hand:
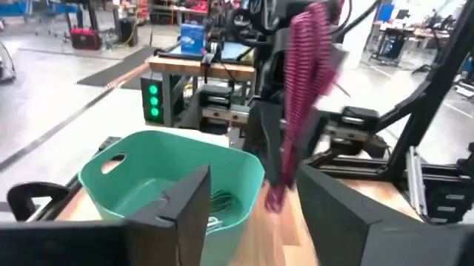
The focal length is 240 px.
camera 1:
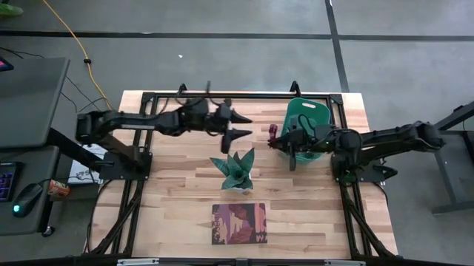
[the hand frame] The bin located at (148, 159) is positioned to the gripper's left.
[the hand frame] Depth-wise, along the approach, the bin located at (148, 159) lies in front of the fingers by 13.5 in.
